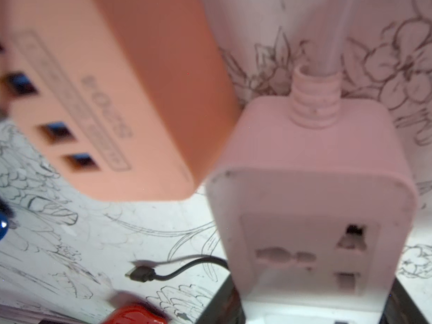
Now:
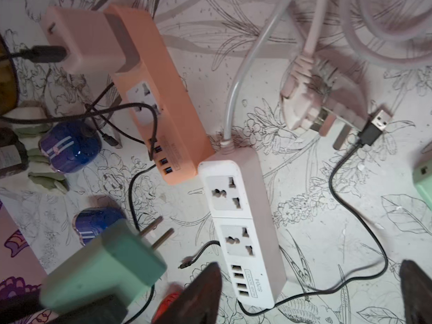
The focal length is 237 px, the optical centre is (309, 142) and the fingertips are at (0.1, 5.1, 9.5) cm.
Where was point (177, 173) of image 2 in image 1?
[117, 179]
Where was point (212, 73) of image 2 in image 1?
out of view
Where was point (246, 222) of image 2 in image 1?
[354, 316]
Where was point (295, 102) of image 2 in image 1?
out of view
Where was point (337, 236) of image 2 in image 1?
out of view
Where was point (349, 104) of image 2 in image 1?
out of view
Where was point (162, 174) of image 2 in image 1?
[56, 164]
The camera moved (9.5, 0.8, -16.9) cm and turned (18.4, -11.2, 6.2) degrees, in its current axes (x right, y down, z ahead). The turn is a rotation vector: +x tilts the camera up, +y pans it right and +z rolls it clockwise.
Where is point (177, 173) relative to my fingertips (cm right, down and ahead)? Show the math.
In image 1: (117, 179)
Lens distortion: small
Without the rotation = (117, 179) rotated by (-18.4, 11.2, -6.2) degrees = (176, 272)
Disparity in y = 272 - 173 = 99 px
Pixels from centre = 272 - 142 = 130 px
Depth = (focal length * move down - pixels from centre * move ahead) / disparity = (237 * 0.8 - 130 * (-16.9)) / 99 = (189.6 - (-2197)) / 99 = 2386.6 / 99 = 24.1 cm
Right of the camera ≈ -13.5 cm
Down from the camera ≈ 3.0 cm
Offset = (right, down, depth) - fingertips = (-13.5, 3.0, 24.1) - (0.1, 5.1, 9.5) = (-13.6, -2.1, 14.6) cm
Between the fingers? no
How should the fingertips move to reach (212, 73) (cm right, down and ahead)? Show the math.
In image 1: out of view, so can't triangulate
Depth ≈ 22.8 cm
Right of the camera ≈ -9.3 cm
Down from the camera ≈ -6.1 cm
Offset = (right, down, depth) - fingertips = (-9.3, -6.1, 22.8) - (0.1, 5.1, 9.5) = (-9.4, -11.2, 13.3) cm
Between the fingers? no
